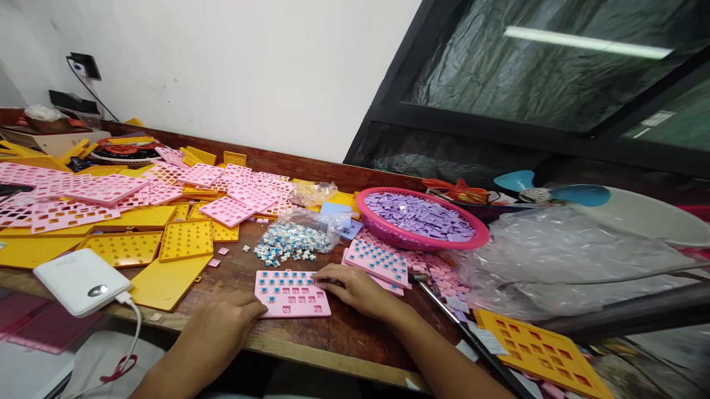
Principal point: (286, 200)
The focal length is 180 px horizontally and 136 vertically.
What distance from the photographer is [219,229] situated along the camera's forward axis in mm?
485

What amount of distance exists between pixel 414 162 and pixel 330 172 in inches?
16.21

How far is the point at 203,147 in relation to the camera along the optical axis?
2.608 feet

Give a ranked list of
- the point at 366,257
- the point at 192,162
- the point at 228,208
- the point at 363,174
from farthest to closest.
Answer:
the point at 363,174
the point at 192,162
the point at 228,208
the point at 366,257

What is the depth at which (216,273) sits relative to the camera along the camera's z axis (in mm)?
367

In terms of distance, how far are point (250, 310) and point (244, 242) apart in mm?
237

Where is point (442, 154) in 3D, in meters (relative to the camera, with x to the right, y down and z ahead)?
(0.687, -0.268, 0.777)

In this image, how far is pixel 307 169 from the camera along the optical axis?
2.509 ft

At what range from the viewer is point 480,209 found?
586mm

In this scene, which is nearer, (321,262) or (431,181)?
(321,262)

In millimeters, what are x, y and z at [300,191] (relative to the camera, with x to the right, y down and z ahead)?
(50, -43, 661)

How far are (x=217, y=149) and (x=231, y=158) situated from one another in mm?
79

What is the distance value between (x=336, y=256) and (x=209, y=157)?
2.480ft

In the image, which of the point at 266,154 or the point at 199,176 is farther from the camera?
the point at 266,154

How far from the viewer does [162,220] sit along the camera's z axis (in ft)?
1.475

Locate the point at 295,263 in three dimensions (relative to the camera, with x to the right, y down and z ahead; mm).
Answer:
(20, 201, 418)

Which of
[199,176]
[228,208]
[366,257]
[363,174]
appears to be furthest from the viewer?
[363,174]

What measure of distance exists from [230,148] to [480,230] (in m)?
0.923

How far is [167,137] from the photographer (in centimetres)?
78.0

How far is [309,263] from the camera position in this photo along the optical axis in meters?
0.428

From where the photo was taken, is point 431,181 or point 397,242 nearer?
point 397,242

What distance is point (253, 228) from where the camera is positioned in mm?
523

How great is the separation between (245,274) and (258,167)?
1.953 ft
